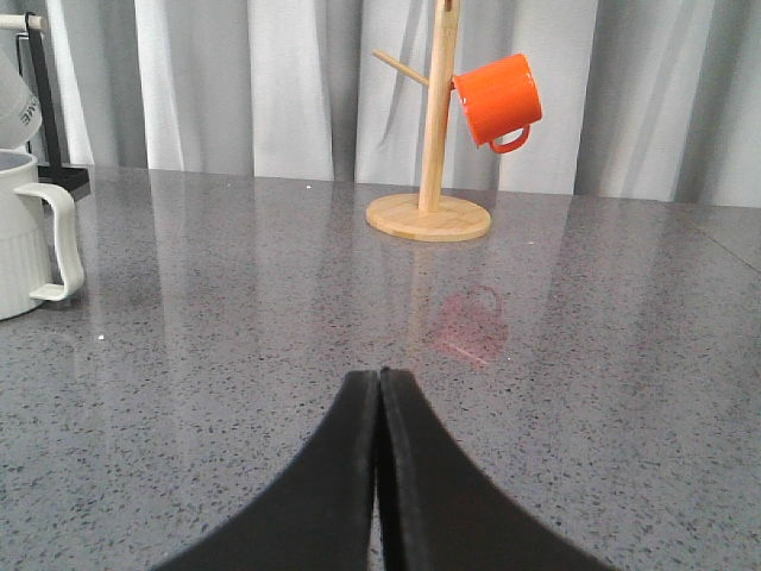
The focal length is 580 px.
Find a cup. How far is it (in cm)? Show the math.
Location: (497, 94)
Edge pixels: (467, 118), (538, 93)
Apparent size = sqrt((538 - 467)**2 + (118 - 93)**2) = 75 px
Physical size ~ 6.9 cm
Depth = focal length * physical size / apparent size = 580 * 6.9 / 75 = 53.4 cm
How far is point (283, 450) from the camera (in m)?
0.283
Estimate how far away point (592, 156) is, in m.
0.743
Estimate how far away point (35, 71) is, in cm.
59.3
